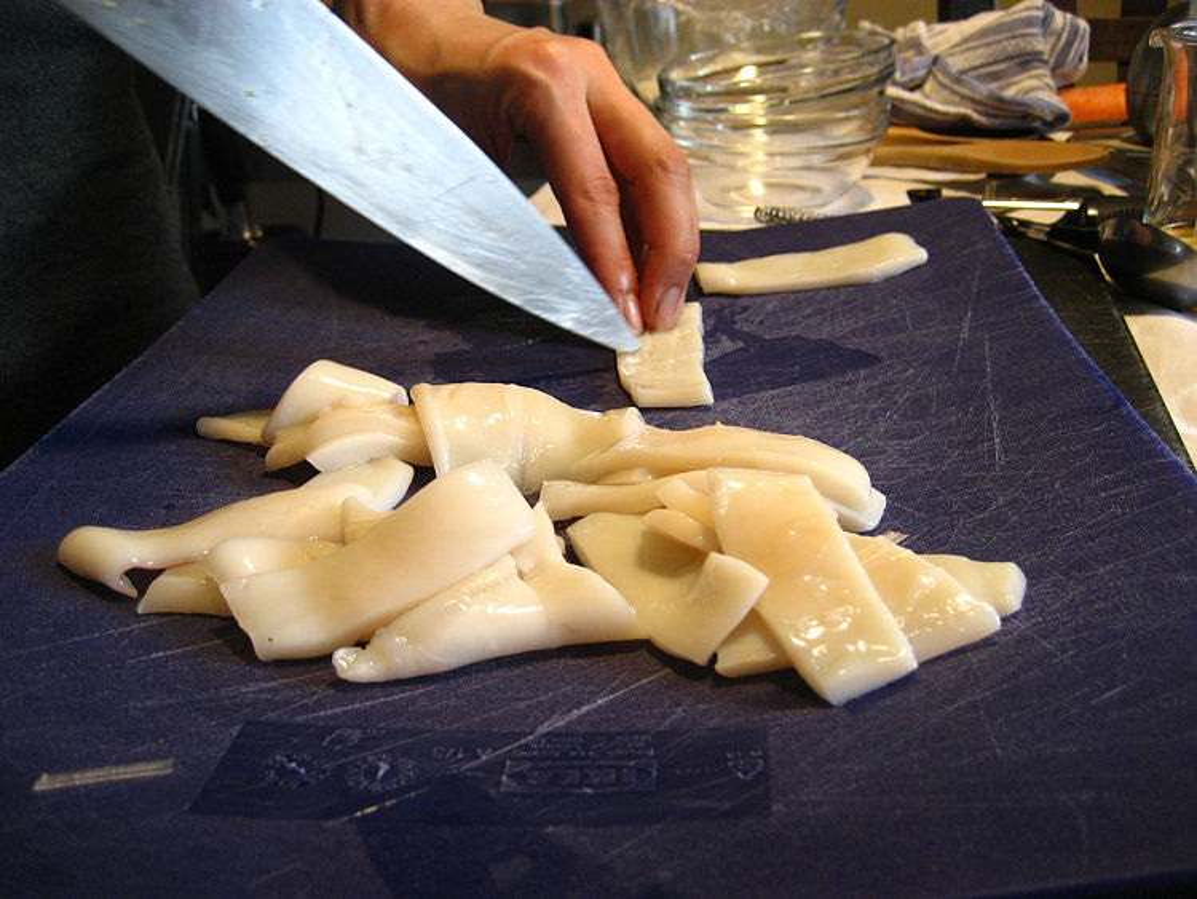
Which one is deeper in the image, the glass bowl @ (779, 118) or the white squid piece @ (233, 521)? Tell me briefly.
The glass bowl is deeper.

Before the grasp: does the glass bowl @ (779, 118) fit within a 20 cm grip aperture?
Yes

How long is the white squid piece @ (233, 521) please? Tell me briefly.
Somewhere around 11.3 cm.

